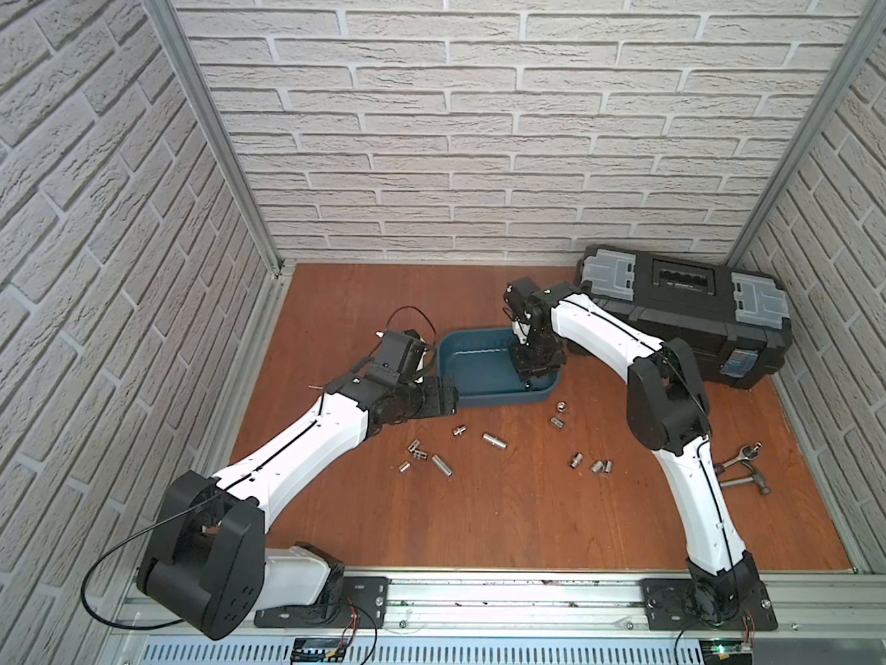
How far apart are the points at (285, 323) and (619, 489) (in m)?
0.806
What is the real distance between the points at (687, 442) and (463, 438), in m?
0.439
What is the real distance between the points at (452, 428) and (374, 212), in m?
0.550
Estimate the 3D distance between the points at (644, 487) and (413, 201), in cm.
78.2
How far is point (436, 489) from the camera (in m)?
0.875
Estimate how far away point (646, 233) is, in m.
1.198
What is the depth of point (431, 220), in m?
1.165
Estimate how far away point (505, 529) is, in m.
0.834
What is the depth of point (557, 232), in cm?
119.5
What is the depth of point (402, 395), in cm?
70.3
